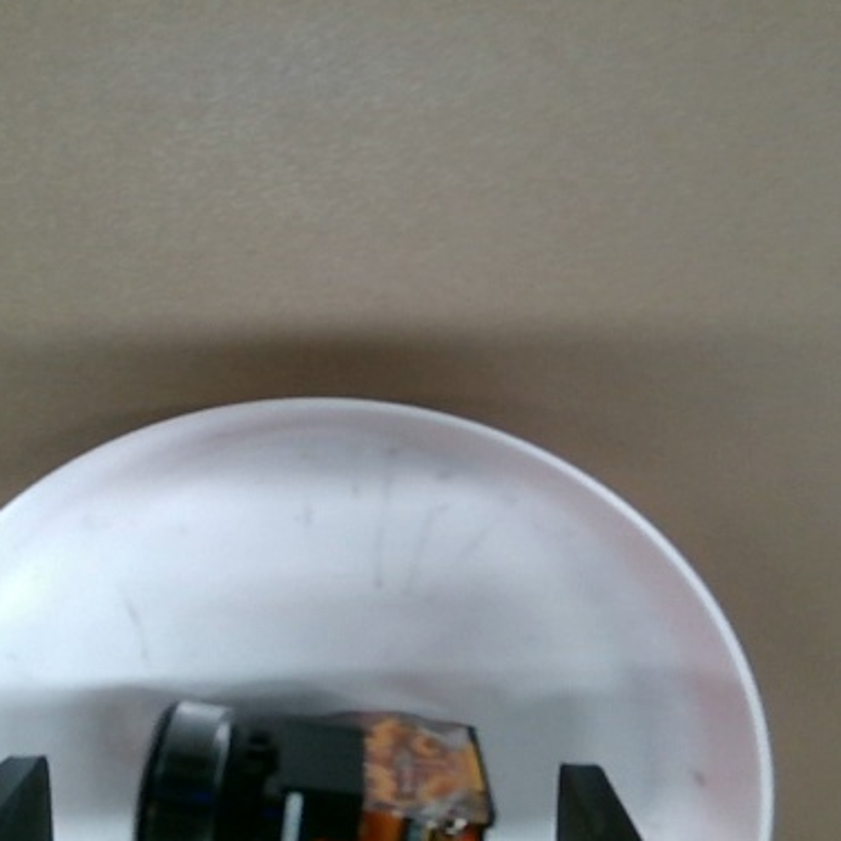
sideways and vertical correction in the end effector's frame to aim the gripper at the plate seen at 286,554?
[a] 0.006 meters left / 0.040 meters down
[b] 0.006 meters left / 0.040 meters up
[b]
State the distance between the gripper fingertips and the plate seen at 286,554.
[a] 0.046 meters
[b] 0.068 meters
[a]
